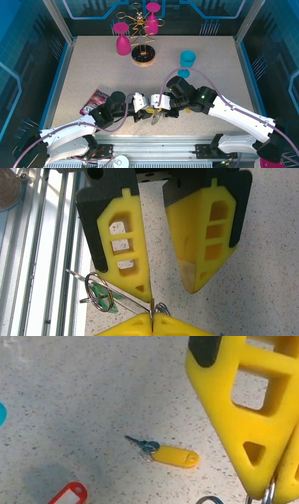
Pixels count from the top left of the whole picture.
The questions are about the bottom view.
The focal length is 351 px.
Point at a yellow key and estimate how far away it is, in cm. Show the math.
Position in the image: (172, 456)
Endpoints: (138, 446), (197, 462)
Apparent span = sqrt((197 - 138)^2 + (462 - 446)^2) = 61 px
Real span: about 6.3 cm
Distance = focal length * real span / apparent span = 351 * 6.3 / 61 = 36.3 cm
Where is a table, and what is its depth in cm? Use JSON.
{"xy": [83, 370], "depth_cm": 46.1}
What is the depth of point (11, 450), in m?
0.359
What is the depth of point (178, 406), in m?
0.407
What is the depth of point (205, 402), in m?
0.072
